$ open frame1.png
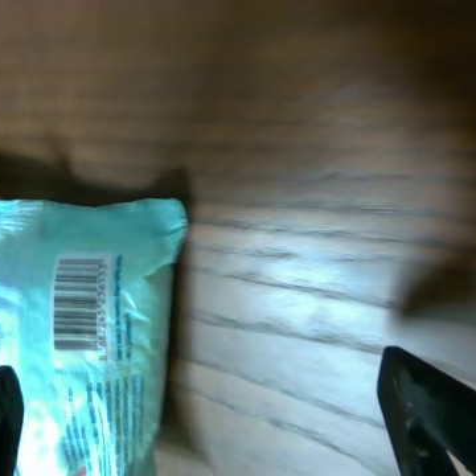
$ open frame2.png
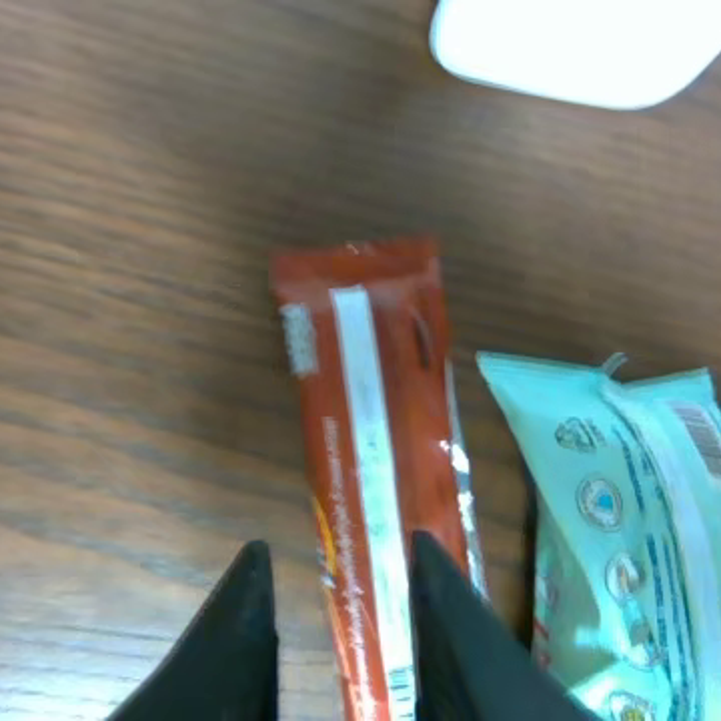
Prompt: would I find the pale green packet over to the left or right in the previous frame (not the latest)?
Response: left

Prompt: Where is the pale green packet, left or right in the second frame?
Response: right

